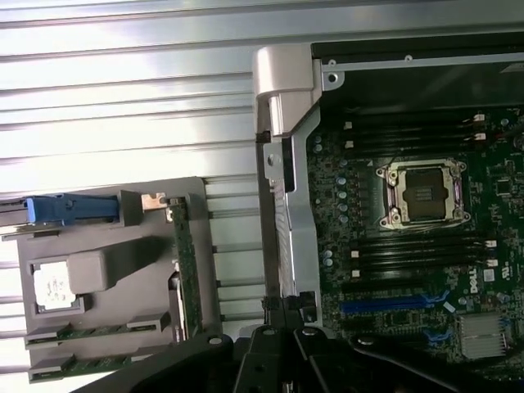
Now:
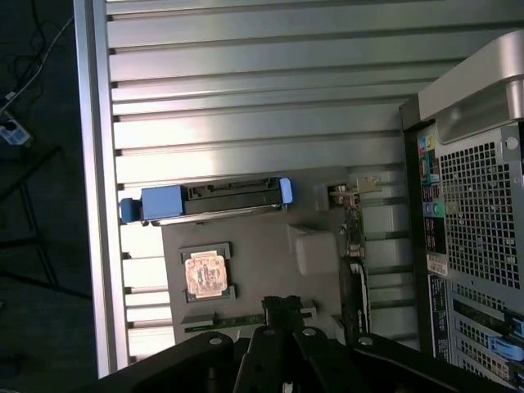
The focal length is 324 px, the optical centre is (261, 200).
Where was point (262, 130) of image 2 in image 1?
[120, 141]
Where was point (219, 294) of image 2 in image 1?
[69, 305]
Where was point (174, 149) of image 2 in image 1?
[33, 160]
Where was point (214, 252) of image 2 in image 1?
[64, 263]
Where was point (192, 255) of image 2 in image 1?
[42, 266]
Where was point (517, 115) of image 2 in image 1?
[276, 132]
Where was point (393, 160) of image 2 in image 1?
[251, 170]
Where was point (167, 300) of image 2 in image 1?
[24, 311]
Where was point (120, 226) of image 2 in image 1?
out of view
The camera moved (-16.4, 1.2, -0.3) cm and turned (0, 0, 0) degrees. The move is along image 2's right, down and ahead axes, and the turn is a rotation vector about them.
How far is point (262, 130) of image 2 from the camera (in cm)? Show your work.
Same point in image 1: (120, 141)
Lens distortion: small
With the camera's turn undone = (120, 141) rotated by (0, 0, 0) degrees = (120, 141)
Shift in x = 120 - 262 = -142 px
Pixels from centre = 120 - 261 = -141 px
Depth = (focal length · move right - pixels from centre · move ahead) / shift = (324 · (-16.4) - (-141) · (-0.3)) / (-142) = (-5313.6 - 42.3) / (-142) = -5355.9 / (-142) = 37.7 cm
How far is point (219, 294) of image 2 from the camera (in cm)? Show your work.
Same point in image 1: (69, 305)
Lens distortion: small
With the camera's turn undone = (69, 305) rotated by (0, 0, 0) degrees = (69, 305)
Shift in x = 69 - 219 = -150 px
Pixels from centre = 69 - 261 = -192 px
Depth = (focal length · move right - pixels from centre · move ahead) / shift = (324 · (-16.4) - (-192) · (-0.3)) / (-150) = (-5313.6 - 57.6) / (-150) = -5371.2 / (-150) = 35.8 cm
